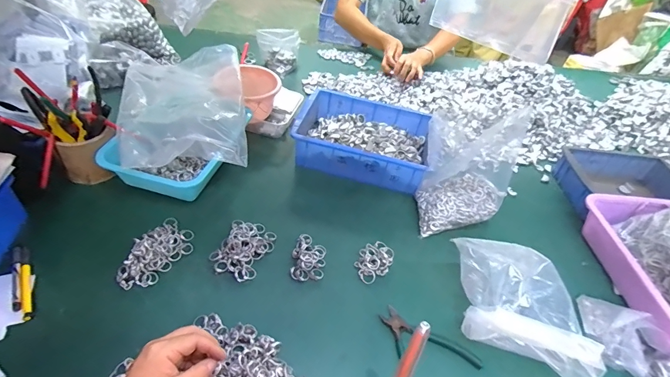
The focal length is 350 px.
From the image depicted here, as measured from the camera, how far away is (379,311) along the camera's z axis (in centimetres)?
53.5

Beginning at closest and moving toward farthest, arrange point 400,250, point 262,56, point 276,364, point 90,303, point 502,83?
point 276,364 < point 90,303 < point 400,250 < point 502,83 < point 262,56

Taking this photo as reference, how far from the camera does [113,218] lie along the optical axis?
0.625 m

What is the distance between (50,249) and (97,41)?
1.963 feet

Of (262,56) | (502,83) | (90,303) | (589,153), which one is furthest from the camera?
(262,56)

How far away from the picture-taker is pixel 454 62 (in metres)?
1.241

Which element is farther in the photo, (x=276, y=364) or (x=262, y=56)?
(x=262, y=56)

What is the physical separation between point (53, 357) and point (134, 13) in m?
0.941

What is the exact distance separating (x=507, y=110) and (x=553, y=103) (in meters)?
0.146

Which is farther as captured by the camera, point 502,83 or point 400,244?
point 502,83

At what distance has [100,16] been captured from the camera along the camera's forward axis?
3.340 feet

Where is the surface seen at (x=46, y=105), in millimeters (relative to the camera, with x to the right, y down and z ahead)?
(-480, -137, 579)

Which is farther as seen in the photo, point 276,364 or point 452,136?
point 452,136

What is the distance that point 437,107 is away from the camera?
0.882 m

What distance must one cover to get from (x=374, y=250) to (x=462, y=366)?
211mm

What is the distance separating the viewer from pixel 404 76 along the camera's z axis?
0.995m

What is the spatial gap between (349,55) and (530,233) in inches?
30.02

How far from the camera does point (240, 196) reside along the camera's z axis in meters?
0.687

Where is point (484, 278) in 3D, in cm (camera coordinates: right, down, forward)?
(22.0, 13.3, 52.0)

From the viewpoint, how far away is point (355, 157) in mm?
706

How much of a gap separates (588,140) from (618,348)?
23.57 inches

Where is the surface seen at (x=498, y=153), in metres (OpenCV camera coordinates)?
(0.395, -0.083, 0.854)

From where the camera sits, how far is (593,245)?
0.653m
